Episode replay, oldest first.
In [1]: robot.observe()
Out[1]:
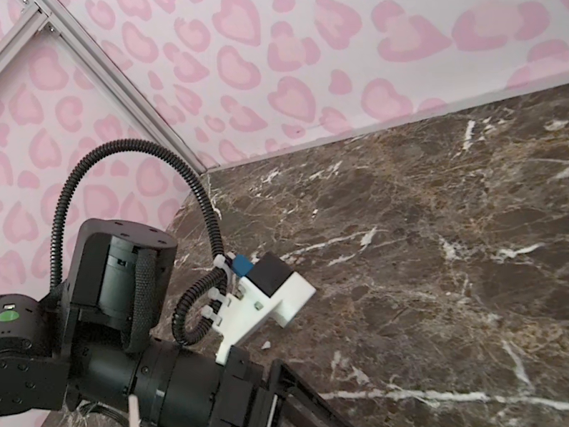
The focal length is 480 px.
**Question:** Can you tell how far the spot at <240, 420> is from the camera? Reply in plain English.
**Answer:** Estimated at 11.6 inches.

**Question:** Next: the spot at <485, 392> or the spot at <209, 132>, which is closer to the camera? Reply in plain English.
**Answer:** The spot at <485, 392> is in front.

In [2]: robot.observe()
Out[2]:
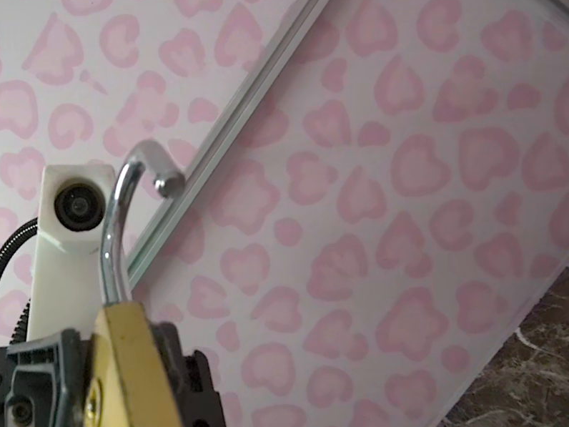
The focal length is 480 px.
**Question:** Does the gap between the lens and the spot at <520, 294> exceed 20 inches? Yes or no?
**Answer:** Yes.

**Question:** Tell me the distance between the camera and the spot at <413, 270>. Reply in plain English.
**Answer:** Somewhere near 27.1 inches.

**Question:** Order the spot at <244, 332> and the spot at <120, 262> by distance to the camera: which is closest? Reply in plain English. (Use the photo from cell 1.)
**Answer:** Going with the spot at <120, 262>.

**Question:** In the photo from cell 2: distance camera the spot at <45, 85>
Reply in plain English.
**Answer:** 22.1 inches from the camera.

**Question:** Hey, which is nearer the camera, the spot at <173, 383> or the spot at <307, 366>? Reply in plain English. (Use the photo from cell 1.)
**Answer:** The spot at <173, 383> is nearer.

